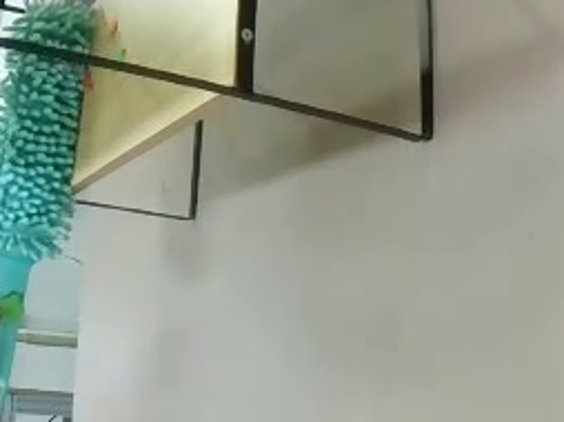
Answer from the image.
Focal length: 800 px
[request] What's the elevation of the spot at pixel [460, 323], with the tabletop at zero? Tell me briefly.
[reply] Measured up from the tabletop, the spot at pixel [460, 323] is at 0 millimeters.
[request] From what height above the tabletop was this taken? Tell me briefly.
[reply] The lens's height over the tabletop is 373 millimeters.
